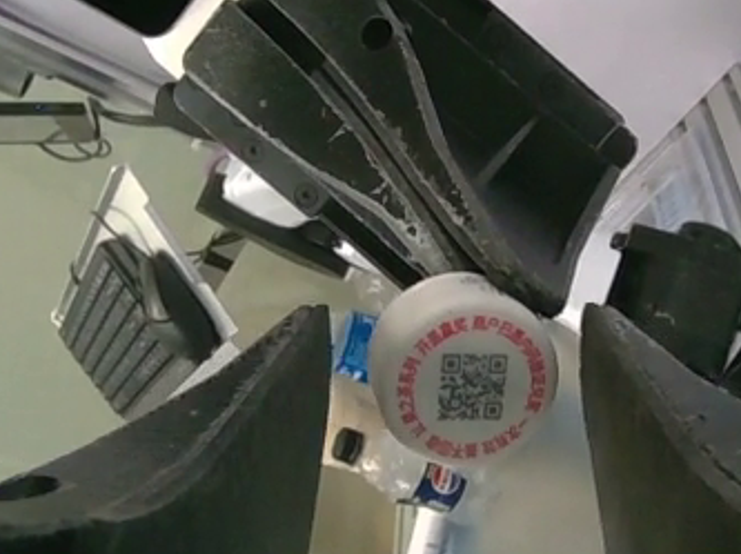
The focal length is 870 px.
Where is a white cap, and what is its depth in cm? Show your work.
Position in the image: (459, 357)
Opposite edges: (381, 319), (536, 424)
Size in the image = sqrt((536 - 381)**2 + (424 - 319)**2) = 187 px
Physical size ~ 3.1 cm
Depth = focal length * physical size / size in the image = 870 * 3.1 / 187 = 14.4 cm
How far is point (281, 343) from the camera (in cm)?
12.0
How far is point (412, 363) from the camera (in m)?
0.14
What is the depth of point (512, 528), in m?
0.77
